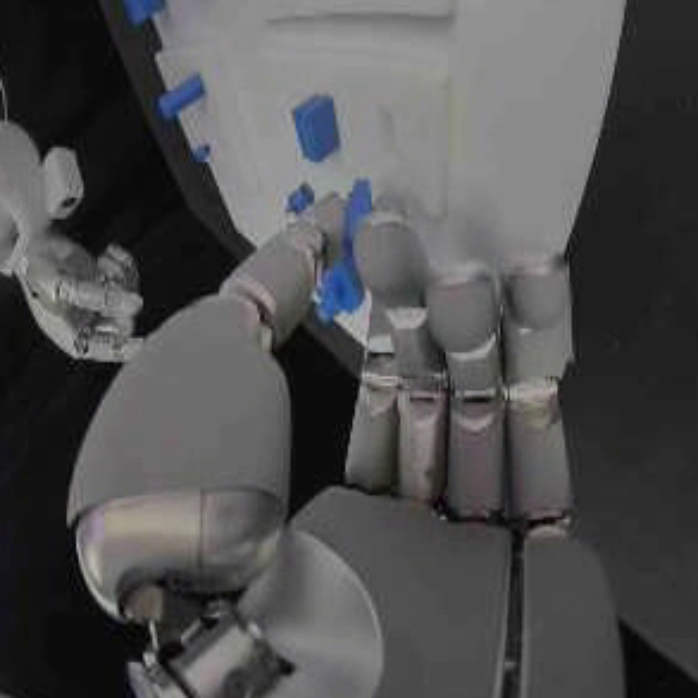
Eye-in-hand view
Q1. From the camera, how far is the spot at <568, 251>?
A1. 0.112 meters

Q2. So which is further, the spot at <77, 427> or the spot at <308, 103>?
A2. the spot at <77, 427>

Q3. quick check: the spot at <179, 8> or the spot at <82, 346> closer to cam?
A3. the spot at <179, 8>

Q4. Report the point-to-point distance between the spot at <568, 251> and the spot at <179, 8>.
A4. 0.304 meters

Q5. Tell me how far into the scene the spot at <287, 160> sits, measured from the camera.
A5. 0.208 meters

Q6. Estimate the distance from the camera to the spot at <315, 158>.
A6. 0.140 meters

